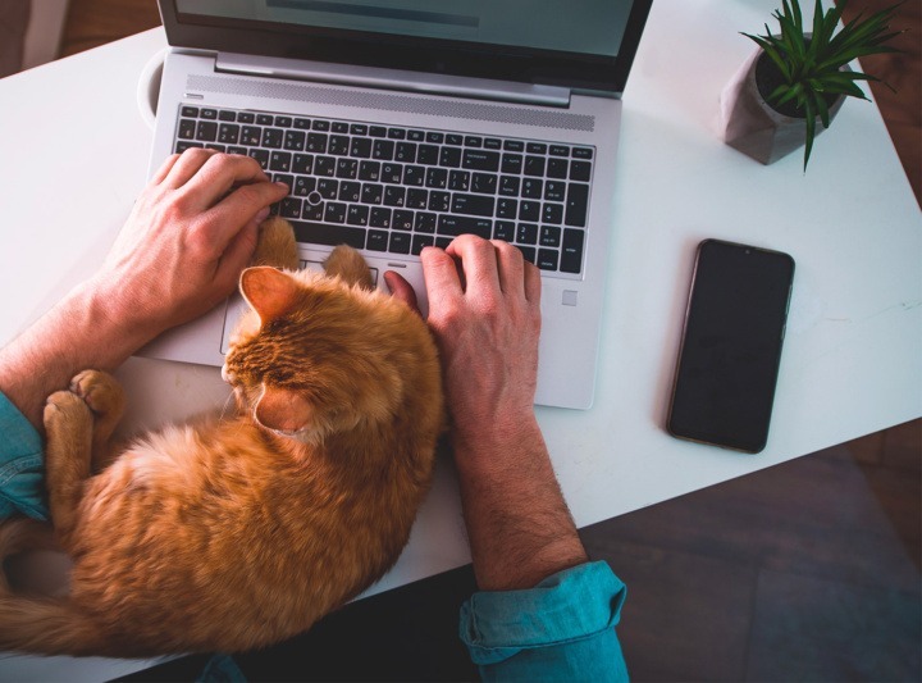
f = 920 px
Straight-line distance, the keyboard key at column 329, row 233 to the spot at column 665, row 240?
Answer:
~27.8 centimeters
Straight-line distance, the laptop keyboard at column 409, row 182 to the laptop hinge at column 395, row 78?
Answer:
~8.5 centimeters
Straight-line distance, the teal sleeve at column 549, row 628 to the gray concrete planter at column 761, row 118?
Answer:
~42.8 centimeters
Straight-line distance, the spot at column 774, row 288 to the smartphone at column 731, row 345?
Answer:
~5.9 centimeters
Straight-line distance, the spot at column 644, row 64 to the spot at column 55, row 558?
Answer:
~62.9 centimeters
